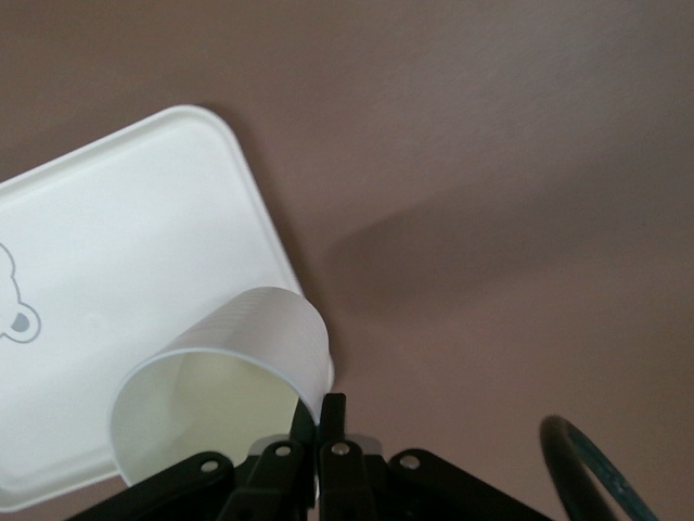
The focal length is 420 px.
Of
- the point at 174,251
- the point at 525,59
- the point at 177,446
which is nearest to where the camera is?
the point at 177,446

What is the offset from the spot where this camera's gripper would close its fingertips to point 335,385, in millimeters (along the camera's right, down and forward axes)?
(1, 31, 145)

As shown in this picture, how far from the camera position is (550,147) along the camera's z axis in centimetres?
26.7

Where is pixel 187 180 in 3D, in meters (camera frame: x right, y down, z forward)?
(-0.107, -0.054, 0.275)

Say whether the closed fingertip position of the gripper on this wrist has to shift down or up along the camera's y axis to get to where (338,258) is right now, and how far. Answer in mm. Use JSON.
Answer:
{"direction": "up", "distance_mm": 62}

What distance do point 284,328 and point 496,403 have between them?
0.694 feet

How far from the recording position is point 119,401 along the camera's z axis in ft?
0.464

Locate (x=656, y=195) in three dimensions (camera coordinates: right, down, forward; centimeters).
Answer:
(20.0, -4.3, 27.1)

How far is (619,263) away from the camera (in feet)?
0.924

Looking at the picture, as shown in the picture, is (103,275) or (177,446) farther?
(103,275)

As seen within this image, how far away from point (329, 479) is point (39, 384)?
1.044ft

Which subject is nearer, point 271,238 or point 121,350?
point 271,238

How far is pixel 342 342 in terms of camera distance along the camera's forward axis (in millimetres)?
301

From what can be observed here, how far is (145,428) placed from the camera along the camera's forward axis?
15.8 cm

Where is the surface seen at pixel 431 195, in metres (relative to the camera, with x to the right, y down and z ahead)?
(0.054, -0.044, 0.277)

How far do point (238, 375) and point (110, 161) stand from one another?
172 millimetres

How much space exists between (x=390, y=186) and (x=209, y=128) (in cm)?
12.1

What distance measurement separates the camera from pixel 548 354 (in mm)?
298

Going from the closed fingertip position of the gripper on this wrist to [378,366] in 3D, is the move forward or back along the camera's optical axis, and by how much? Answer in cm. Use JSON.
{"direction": "forward", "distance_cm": 14.1}

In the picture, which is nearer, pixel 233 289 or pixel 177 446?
pixel 177 446

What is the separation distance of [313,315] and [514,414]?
197mm

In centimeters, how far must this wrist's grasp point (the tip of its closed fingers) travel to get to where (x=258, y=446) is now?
4.1

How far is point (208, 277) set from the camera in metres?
0.290

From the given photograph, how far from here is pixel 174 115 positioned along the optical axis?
262mm

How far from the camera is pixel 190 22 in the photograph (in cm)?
25.8

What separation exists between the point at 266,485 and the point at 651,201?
0.963ft

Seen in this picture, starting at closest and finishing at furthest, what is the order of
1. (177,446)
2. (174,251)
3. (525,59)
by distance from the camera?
(177,446) → (525,59) → (174,251)
